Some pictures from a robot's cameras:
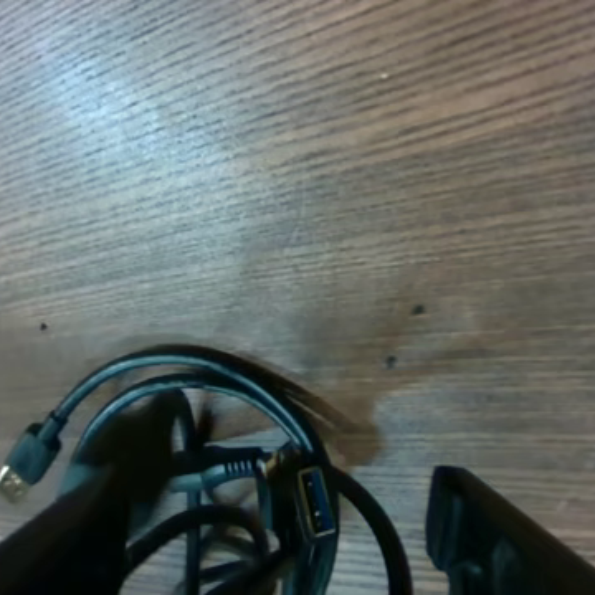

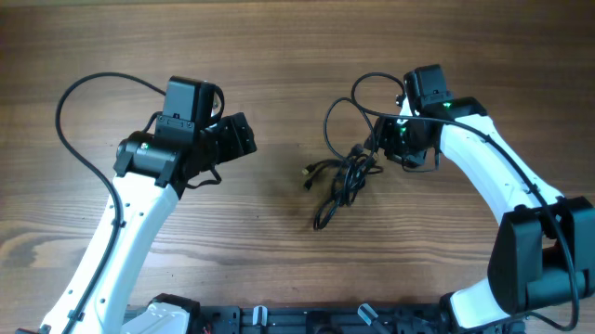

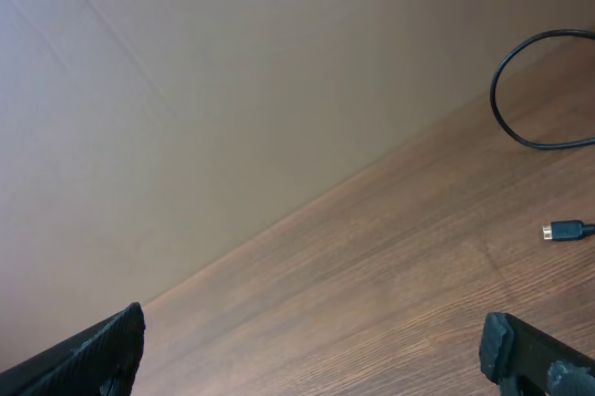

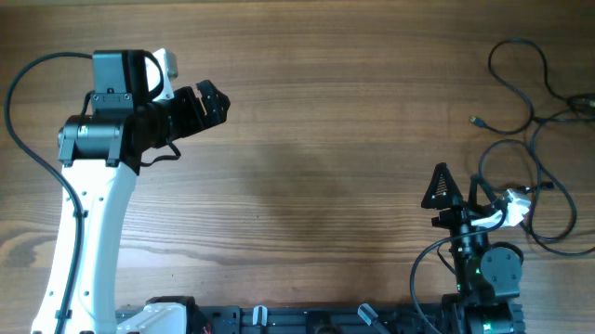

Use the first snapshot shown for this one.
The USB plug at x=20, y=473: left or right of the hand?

left

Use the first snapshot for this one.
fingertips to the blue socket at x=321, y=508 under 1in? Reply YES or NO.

NO

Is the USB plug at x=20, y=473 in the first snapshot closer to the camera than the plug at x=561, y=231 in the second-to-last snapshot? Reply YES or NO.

YES

